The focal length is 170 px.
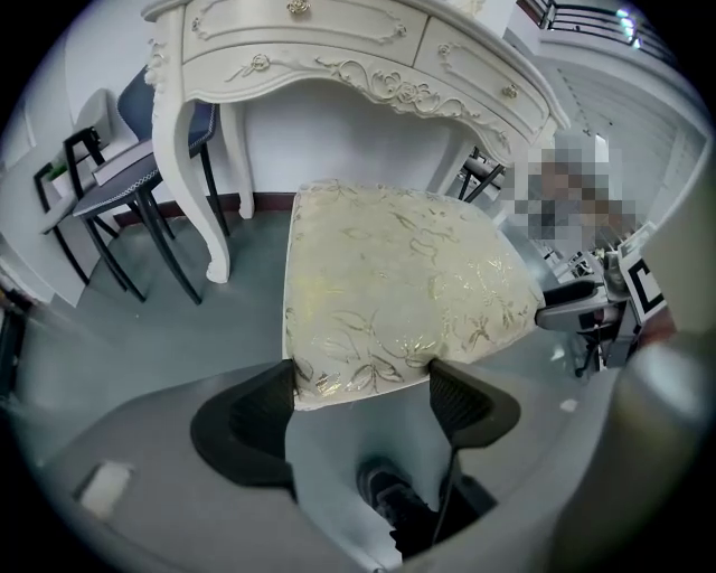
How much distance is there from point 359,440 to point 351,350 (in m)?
0.46

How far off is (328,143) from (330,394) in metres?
0.80

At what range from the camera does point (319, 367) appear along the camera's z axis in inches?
3.51

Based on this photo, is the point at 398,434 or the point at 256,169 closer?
the point at 398,434

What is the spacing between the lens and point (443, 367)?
81 mm

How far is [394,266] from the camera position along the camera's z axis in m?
0.12

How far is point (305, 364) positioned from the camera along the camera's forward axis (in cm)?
8.9

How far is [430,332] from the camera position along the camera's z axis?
104 mm

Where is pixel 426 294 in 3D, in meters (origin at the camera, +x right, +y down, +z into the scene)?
(0.048, 0.008, 0.115)

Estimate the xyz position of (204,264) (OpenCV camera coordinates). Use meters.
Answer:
(-0.602, -0.074, 0.518)

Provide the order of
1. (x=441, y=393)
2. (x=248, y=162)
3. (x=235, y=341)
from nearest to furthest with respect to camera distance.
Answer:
(x=441, y=393) < (x=235, y=341) < (x=248, y=162)

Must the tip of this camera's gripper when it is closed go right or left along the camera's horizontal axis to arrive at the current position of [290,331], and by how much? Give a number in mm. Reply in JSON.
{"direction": "left", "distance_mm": 50}

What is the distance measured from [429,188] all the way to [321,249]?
36.11 inches

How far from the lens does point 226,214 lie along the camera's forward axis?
2.239ft

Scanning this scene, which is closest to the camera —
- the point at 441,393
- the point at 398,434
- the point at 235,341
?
the point at 441,393

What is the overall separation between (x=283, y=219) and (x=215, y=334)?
1.867ft

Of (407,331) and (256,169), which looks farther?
(256,169)

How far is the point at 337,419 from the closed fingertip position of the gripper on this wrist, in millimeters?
408

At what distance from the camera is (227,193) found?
0.63 metres

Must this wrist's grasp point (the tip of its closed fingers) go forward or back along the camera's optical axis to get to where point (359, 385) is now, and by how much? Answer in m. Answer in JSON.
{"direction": "back", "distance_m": 0.020}

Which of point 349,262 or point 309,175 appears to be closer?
point 349,262

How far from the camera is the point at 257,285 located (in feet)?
1.76

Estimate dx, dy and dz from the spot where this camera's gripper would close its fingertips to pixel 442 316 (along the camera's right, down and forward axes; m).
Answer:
(0.051, -0.031, 0.000)

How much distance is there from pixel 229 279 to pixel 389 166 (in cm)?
82.0

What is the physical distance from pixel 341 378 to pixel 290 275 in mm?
73

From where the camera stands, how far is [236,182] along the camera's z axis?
53.5 cm

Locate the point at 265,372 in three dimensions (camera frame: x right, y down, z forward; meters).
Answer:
(-0.045, 0.042, 0.069)
